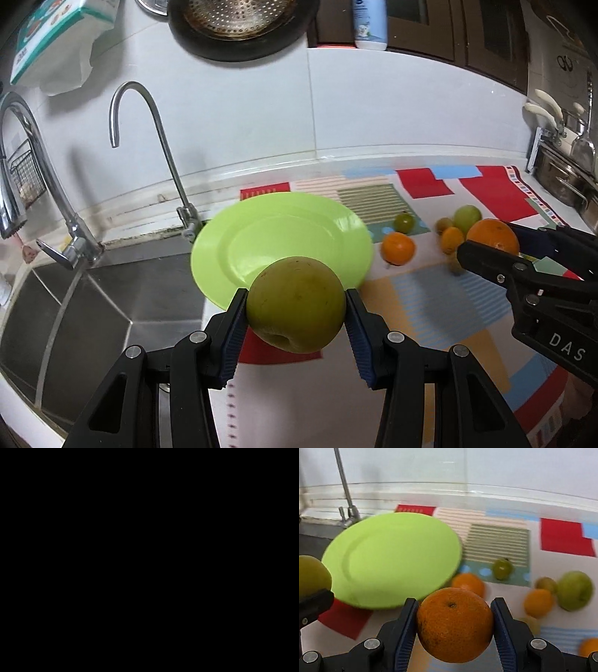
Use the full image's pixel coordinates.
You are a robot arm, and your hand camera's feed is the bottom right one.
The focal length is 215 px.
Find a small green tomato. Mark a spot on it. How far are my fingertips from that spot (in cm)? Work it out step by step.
Where the fingertips would meet: pixel (456, 604), depth ~ 12.9 cm
Small green tomato: pixel (503, 569), depth ~ 27.3 cm
Forward = object depth - fingertip depth = 27.3 - 12.9 = 14.4 cm
Right of the fingertips ~ 6.2 cm
Down from the fingertips ~ -0.5 cm
Distance = sqrt(forward**2 + right**2 + down**2) = sqrt(14.4**2 + 6.2**2 + (-0.5)**2) = 15.7 cm
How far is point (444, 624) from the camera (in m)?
0.09
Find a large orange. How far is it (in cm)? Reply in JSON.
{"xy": [454, 625], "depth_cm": 9.2}
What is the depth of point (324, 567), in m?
0.16
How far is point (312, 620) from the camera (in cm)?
12.0
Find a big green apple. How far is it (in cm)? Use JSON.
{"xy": [574, 590], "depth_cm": 21.1}
